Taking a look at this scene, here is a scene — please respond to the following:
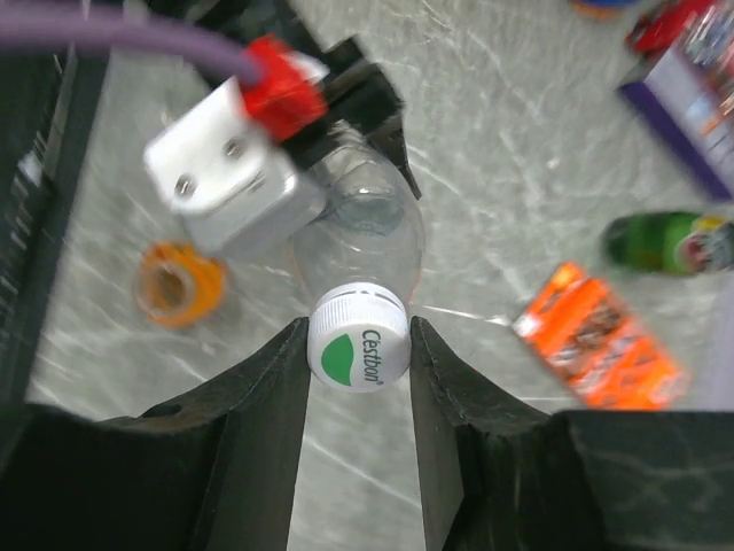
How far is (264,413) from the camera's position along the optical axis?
0.281ft

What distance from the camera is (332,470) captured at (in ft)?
1.487

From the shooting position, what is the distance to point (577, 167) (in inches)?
19.33

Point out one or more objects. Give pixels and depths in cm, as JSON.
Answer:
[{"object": "white Cestbon cap", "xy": [358, 355], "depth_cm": 13.5}, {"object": "translucent plastic bottle", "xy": [358, 224], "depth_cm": 16.9}]

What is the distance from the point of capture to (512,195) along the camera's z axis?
1.561 ft

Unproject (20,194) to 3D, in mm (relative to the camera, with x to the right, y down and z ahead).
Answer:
(-297, -65, 372)

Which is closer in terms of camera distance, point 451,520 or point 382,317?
point 451,520

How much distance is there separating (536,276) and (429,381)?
42.9 centimetres

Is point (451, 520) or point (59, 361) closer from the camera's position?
point (451, 520)

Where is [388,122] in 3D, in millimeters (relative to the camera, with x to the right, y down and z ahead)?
(5, -63, 188)

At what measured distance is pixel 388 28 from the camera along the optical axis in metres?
0.433

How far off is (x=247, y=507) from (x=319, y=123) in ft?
0.338

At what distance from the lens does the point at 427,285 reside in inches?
18.16

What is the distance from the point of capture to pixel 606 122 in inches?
19.47

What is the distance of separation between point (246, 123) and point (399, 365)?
8.6cm

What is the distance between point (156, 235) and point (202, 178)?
11.83 inches

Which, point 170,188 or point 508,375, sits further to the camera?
point 508,375

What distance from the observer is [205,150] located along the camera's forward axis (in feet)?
0.445
